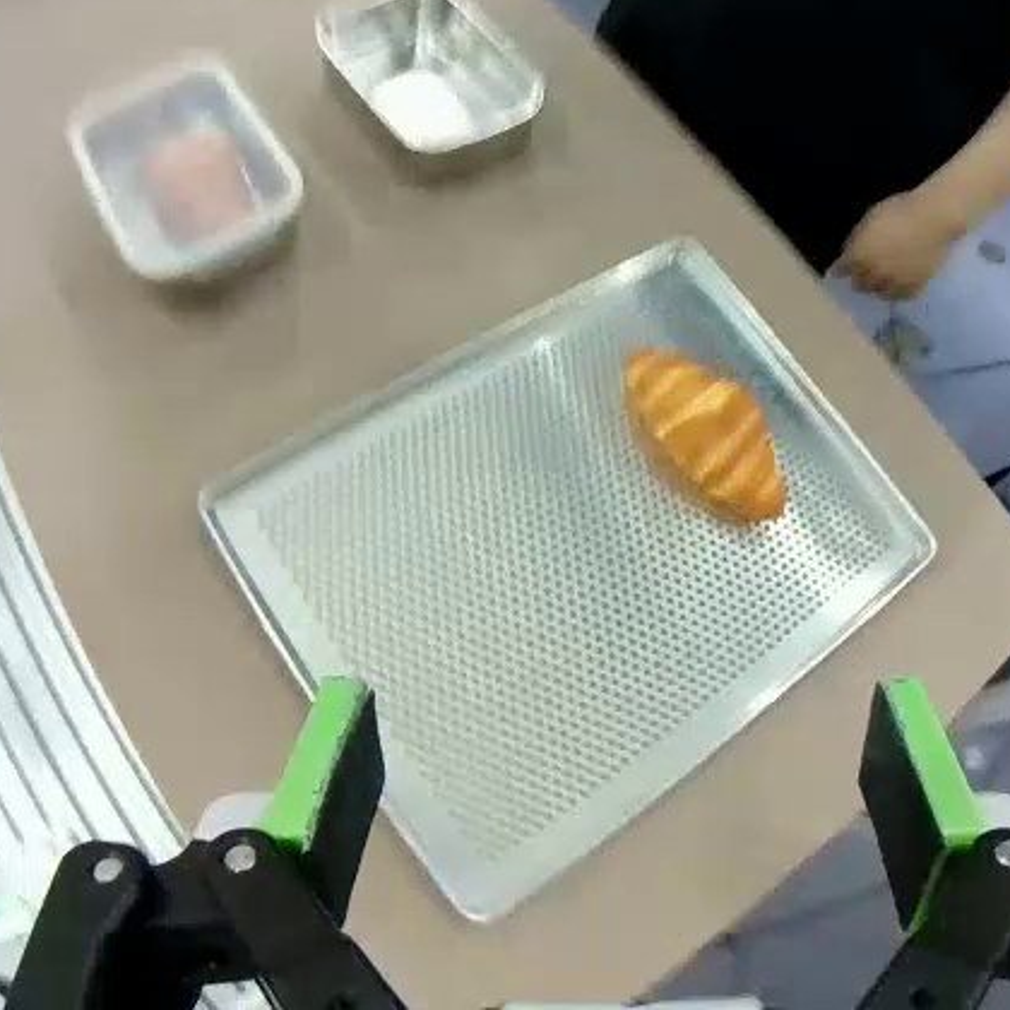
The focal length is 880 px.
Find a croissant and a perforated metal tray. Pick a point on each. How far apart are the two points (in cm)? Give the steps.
Croissant: pixel (698, 419), depth ≈ 55.6 cm
Perforated metal tray: pixel (472, 547), depth ≈ 53.7 cm
Difference in the image plane ≈ 16.3 cm
Depth difference = 55.6 − 53.7 = 1.9 cm
Straight-line distance = √(difference in the image plane² + depth difference²) = √(16.3² + 1.9²) = 16.4 cm
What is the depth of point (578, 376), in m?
0.60
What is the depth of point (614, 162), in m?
0.69
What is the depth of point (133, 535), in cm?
48.7
